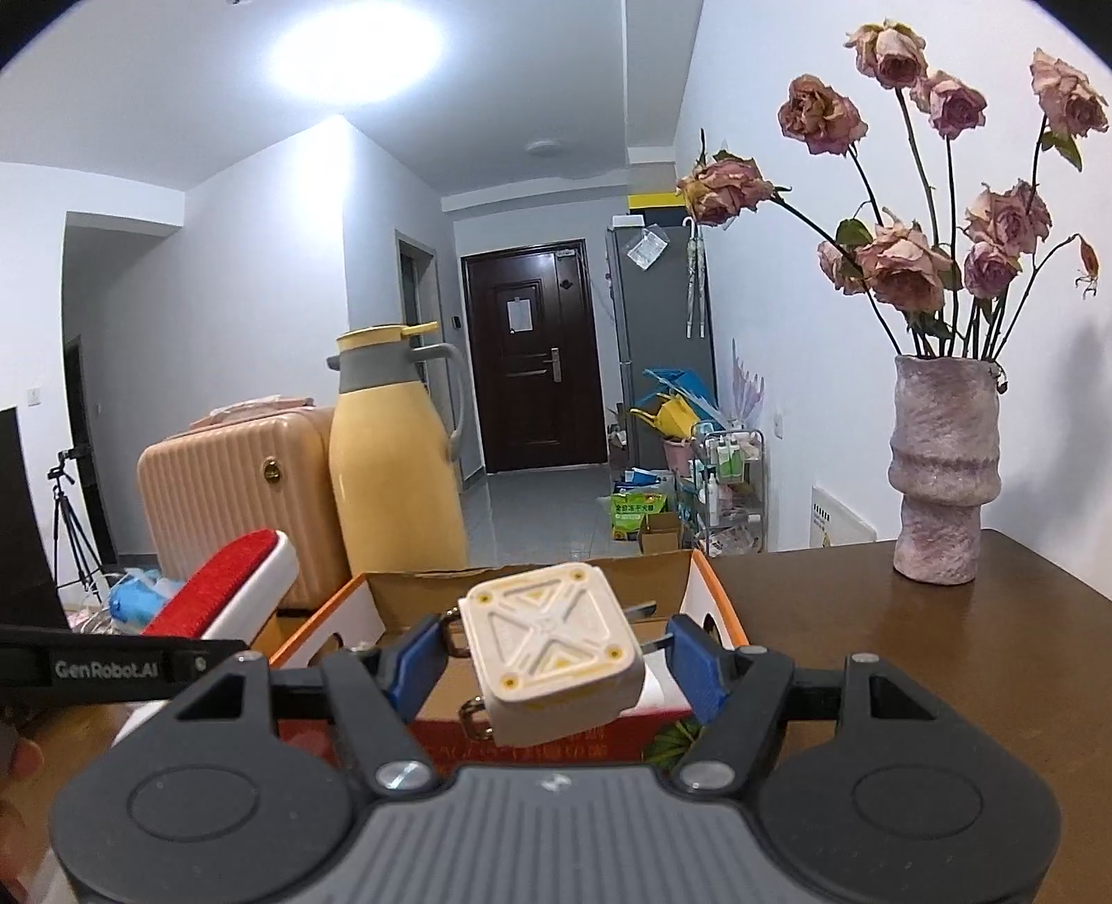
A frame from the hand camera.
Query: Can the hand, opened 2 cm, get around the cream square block at <552, 651>? Write 1 for yes and 0 for no.
Result: 0
Query: Which of the box at <719, 612> or the cream square block at <552, 651> is the shorter distance from the camera?
Result: the cream square block
